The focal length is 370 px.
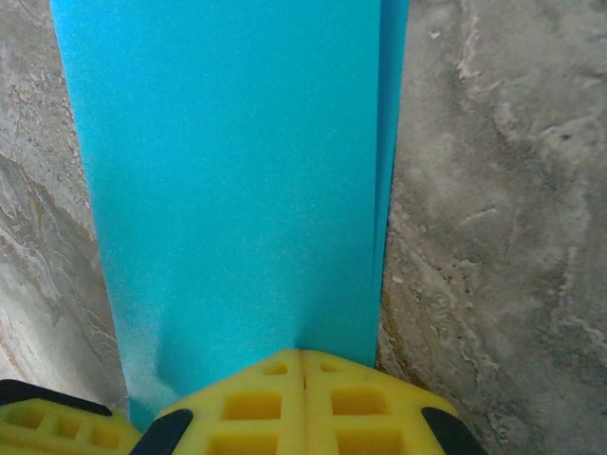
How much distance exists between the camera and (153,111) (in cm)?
9.8

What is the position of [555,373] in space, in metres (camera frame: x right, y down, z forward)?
(0.043, 0.025, 0.063)

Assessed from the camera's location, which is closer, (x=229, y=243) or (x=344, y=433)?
(x=344, y=433)

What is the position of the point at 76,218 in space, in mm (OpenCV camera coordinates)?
(-84, -3, 135)

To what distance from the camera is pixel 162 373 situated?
0.13 meters

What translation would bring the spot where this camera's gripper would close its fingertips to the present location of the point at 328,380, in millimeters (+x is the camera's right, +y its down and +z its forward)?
(4, -5, -20)

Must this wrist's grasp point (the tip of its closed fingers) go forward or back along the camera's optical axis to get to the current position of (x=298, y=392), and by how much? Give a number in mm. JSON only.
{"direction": "back", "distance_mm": 24}

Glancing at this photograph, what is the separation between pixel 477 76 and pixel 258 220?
0.05 meters

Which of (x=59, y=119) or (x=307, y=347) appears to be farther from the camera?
(x=59, y=119)

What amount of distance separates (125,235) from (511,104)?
0.11 metres

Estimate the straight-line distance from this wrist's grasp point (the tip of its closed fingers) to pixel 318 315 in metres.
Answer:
0.02

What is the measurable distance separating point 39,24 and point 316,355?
0.431 feet

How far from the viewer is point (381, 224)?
73 mm

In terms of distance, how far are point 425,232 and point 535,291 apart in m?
0.02

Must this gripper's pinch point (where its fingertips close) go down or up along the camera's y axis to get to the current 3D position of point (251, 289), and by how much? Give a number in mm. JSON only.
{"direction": "up", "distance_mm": 20}

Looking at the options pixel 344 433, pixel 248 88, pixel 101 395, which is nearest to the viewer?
pixel 344 433

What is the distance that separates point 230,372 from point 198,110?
0.07 m

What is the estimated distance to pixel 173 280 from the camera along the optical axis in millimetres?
112

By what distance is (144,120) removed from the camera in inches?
3.95

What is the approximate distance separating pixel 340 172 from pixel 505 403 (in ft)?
0.18

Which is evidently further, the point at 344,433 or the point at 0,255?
the point at 0,255

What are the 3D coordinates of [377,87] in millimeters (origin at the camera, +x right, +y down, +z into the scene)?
(13, -25, 66)

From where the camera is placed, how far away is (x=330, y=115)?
0.07 meters

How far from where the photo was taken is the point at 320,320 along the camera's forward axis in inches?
3.40

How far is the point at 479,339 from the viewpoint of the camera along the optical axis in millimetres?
68

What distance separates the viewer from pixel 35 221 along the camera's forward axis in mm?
154

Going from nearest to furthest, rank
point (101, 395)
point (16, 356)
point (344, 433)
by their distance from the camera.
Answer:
1. point (344, 433)
2. point (101, 395)
3. point (16, 356)
